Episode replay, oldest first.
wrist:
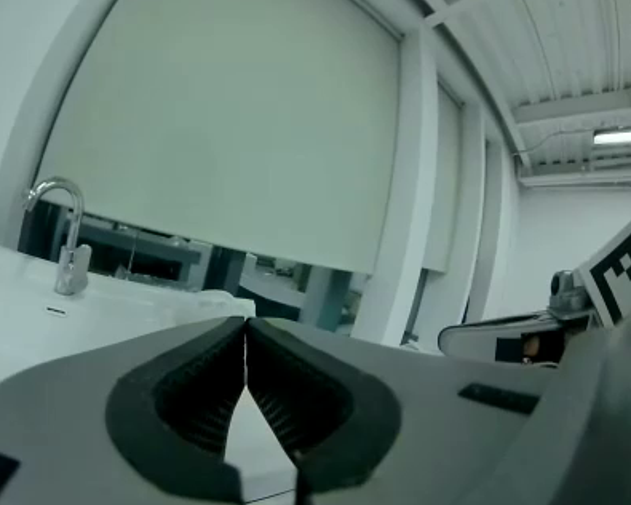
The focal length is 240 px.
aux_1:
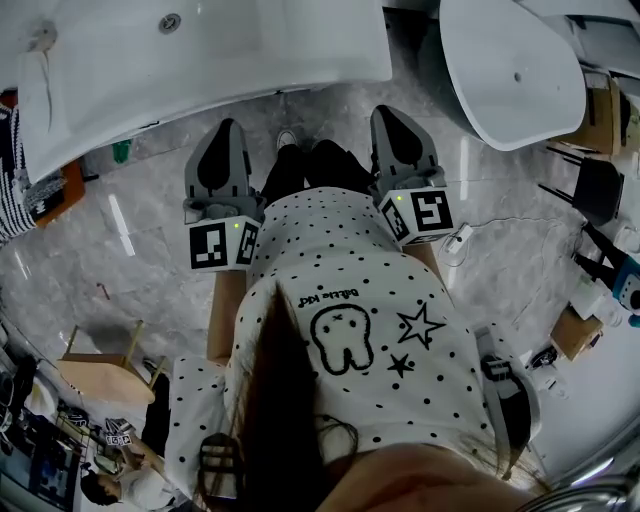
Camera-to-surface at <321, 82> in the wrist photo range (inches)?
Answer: 37.2
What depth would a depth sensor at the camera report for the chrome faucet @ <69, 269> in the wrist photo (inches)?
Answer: 13.0
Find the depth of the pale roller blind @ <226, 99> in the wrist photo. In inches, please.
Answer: 27.4
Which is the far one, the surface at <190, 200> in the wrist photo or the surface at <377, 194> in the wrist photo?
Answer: surface at <377, 194> in the wrist photo
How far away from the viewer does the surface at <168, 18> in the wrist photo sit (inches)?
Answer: 19.0
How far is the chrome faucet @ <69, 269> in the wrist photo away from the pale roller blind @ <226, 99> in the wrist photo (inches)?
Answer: 28.8
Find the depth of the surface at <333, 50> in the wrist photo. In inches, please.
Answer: 37.8
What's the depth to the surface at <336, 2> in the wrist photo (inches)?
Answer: 36.5
